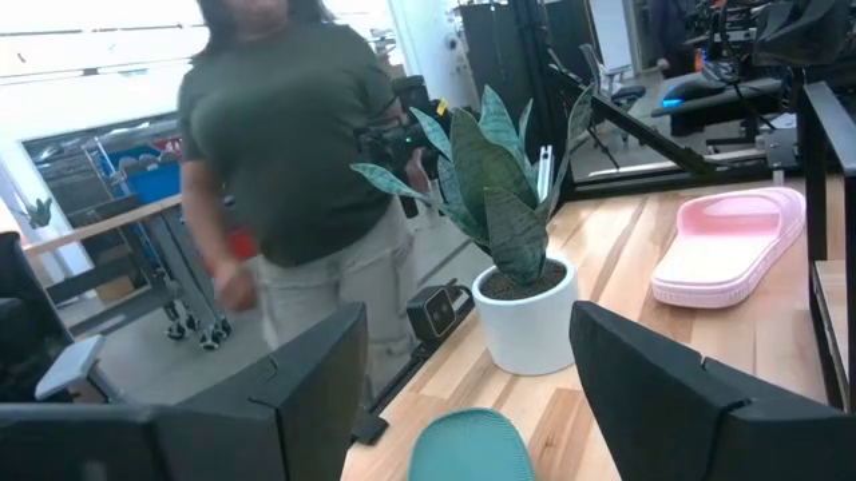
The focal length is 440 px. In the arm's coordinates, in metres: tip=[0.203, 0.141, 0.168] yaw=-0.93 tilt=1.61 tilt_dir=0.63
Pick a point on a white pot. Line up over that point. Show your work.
White pot: at (527, 322)
Where the gripper would land: below the image
Gap right in the image: about 0.037 m
Gap up in the image: about 0.223 m
Image right, in the arm's axes = (cos(yaw), sin(yaw)) = (cos(-0.93), sin(-0.93)) = (0.598, -0.802)
Image up, in the arm's axes = (-sin(yaw), cos(yaw)) = (0.802, 0.598)
Move = gap right * image right + gap up * image up = 0.037 * (0.598, -0.802) + 0.223 * (0.802, 0.598) = (0.201, 0.104) m
Target = tip + move = (0.203, 0.141) + (0.201, 0.104) = (0.404, 0.245) m
Distance to move = sqrt(0.201^2 + 0.104^2) = 0.226 m
Lined up before moving (within 0.02 m)? 0.226 >= 0.02, so no
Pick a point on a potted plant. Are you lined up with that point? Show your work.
Potted plant: at (524, 289)
Where the gripper would land: below the image
Gap right in the image: about 0.044 m
Gap up in the image: about 0.257 m
Image right, in the arm's axes = (cos(yaw), sin(yaw)) = (cos(-0.93), sin(-0.93)) = (0.598, -0.802)
Image up, in the arm's axes = (-sin(yaw), cos(yaw)) = (0.802, 0.598)
Move = gap right * image right + gap up * image up = 0.044 * (0.598, -0.802) + 0.257 * (0.802, 0.598) = (0.232, 0.118) m
Target = tip + move = (0.203, 0.141) + (0.232, 0.118) = (0.435, 0.259) m
Distance to move = sqrt(0.232^2 + 0.118^2) = 0.260 m
Lined up (within 0.02 m)? 0.260 >= 0.02, so no
